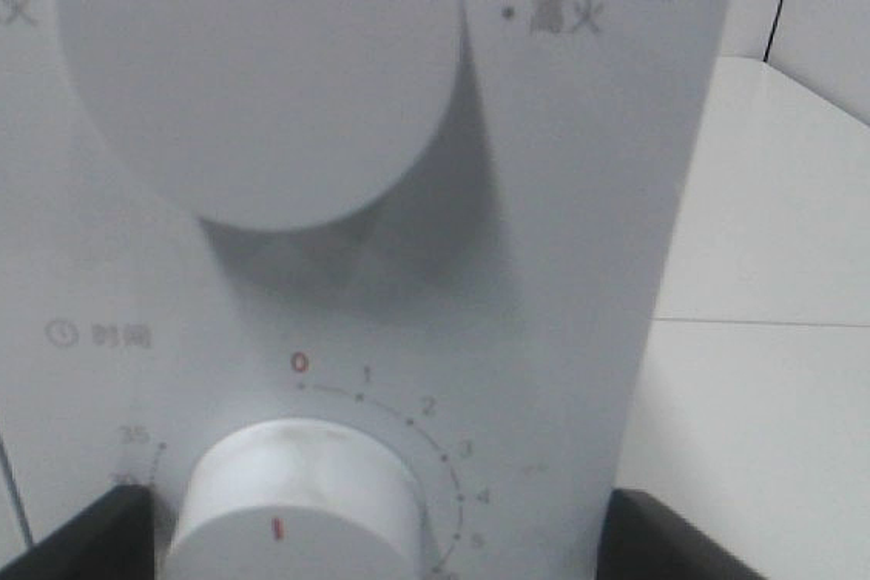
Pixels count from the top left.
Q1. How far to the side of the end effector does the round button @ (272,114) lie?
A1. I'd say 1.1cm to the left.

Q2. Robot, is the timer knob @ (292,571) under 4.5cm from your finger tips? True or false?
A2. True

